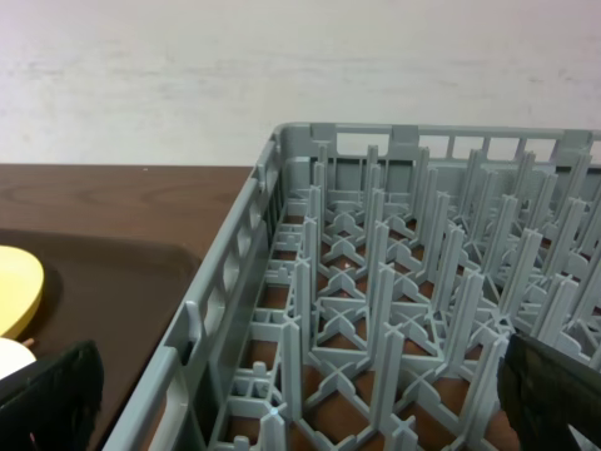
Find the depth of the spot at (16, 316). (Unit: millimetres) about 330 millimetres
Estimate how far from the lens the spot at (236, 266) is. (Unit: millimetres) about 293 millimetres
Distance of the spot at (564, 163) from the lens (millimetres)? about 464 millimetres
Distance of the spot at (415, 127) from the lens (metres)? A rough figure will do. about 0.47 metres
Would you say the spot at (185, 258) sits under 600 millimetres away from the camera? yep
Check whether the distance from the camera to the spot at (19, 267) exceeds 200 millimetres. yep
